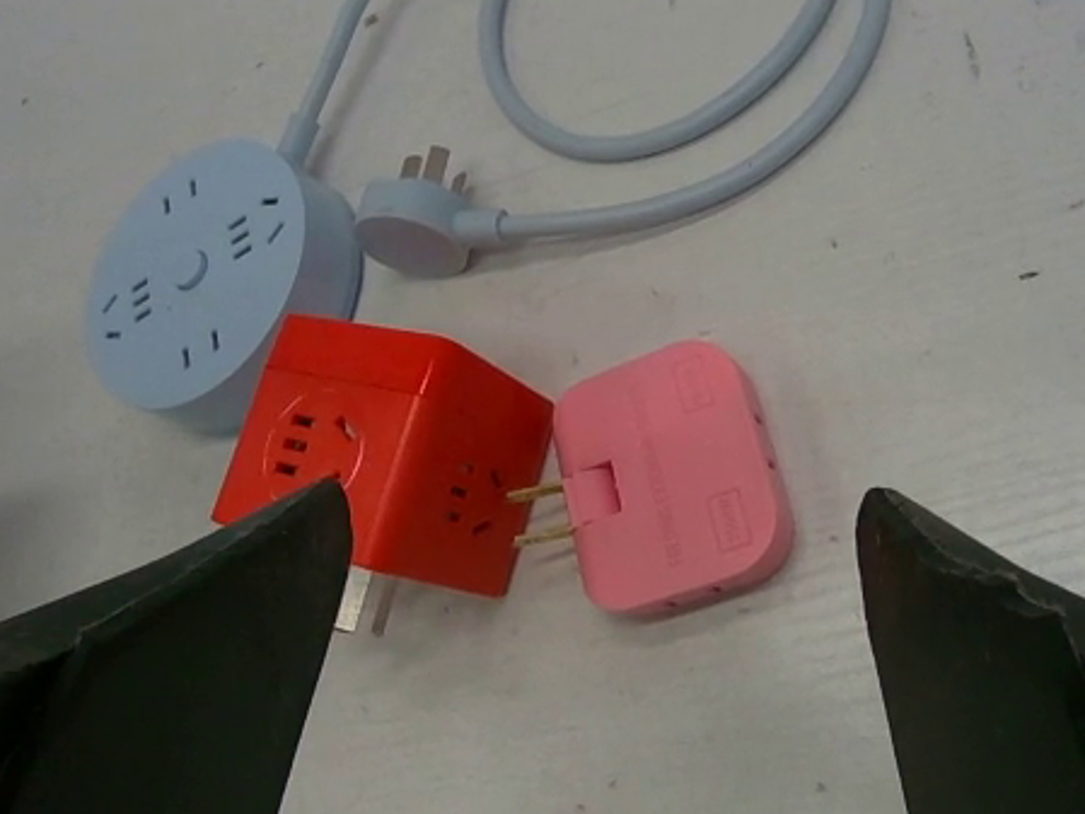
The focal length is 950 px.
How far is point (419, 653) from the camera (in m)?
0.274
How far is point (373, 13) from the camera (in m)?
0.368
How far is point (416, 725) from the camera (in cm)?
26.7
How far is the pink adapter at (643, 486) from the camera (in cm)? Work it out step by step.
Physical size: about 6.6 cm
Opposite edges: (610, 370), (679, 607)
Size in pixels = sqrt((679 - 610)^2 + (607 - 370)^2) = 247 px
Distance from the camera = focal length * physical size / size in pixels = 950 * 6.6 / 247 = 25.4 cm
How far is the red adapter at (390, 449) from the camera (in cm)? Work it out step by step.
Physical size: about 7.0 cm
Opposite edges: (254, 406), (510, 487)
Size in pixels = sqrt((510 - 254)^2 + (487 - 406)^2) = 269 px
Distance from the camera = focal length * physical size / size in pixels = 950 * 7.0 / 269 = 24.7 cm
